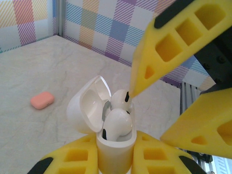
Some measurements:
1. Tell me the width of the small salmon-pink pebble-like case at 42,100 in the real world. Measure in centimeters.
6.0 centimeters
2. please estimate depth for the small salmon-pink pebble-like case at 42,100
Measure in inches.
It's roughly 15.5 inches from the lens.
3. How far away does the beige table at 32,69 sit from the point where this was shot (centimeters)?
Roughly 51.2 centimeters.
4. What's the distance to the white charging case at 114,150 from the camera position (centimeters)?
The depth is 6.5 centimeters.
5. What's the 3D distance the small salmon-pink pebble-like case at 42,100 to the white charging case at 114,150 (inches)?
Roughly 15.1 inches.
